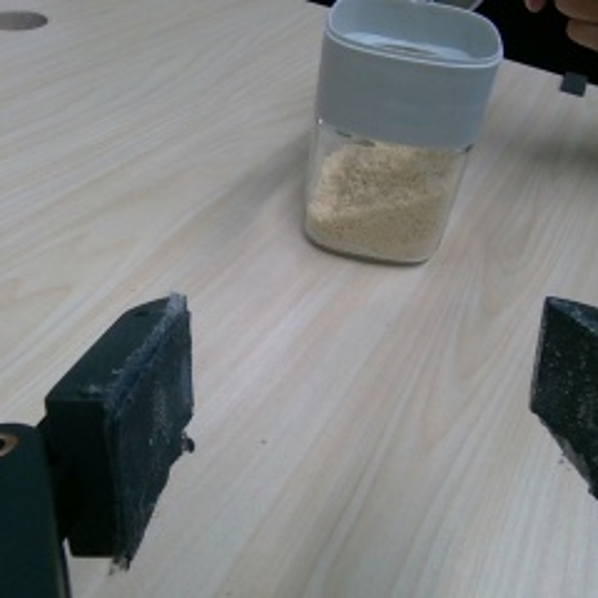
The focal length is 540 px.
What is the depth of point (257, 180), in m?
0.316
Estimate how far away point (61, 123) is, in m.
0.339
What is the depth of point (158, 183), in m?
0.303
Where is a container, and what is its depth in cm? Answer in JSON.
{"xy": [409, 53], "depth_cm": 20.5}
